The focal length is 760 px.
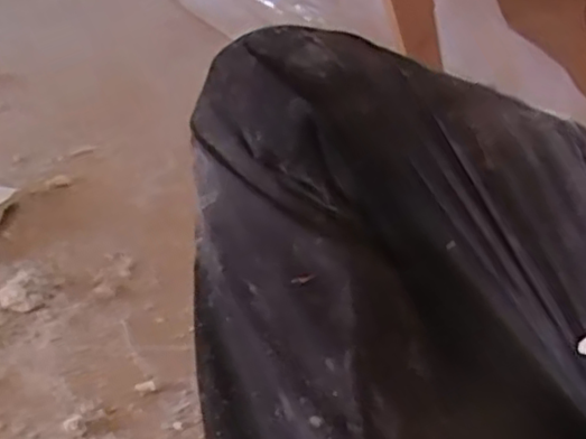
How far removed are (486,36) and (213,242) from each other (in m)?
0.385

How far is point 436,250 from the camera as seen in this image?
474 millimetres

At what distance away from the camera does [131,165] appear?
32.68 inches

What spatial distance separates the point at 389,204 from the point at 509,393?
0.139m

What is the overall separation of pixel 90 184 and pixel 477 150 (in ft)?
1.505

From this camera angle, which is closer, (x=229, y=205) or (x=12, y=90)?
(x=229, y=205)

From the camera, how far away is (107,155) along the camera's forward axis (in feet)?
2.739

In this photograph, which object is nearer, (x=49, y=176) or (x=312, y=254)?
(x=312, y=254)

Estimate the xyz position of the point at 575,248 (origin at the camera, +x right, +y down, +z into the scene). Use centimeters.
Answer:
(16.2, 1.6, 44.0)

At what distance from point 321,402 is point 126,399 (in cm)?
21.7

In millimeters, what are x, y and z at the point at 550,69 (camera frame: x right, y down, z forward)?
(238, -138, 706)

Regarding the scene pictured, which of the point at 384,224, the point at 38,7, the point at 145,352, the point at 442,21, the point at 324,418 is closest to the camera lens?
the point at 324,418

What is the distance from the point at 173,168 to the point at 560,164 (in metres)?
0.460

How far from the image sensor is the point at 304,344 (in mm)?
432

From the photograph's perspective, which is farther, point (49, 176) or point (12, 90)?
point (12, 90)

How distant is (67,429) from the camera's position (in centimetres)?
55.5

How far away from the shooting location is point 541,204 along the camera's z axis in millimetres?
458

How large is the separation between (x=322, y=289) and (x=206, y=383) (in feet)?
0.348

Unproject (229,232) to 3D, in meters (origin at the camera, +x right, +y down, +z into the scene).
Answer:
(-0.041, 0.008, 0.484)

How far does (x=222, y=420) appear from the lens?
1.512ft

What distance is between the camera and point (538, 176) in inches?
18.52

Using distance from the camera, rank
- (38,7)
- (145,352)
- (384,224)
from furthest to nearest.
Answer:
1. (38,7)
2. (145,352)
3. (384,224)

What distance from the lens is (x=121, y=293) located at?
670 millimetres
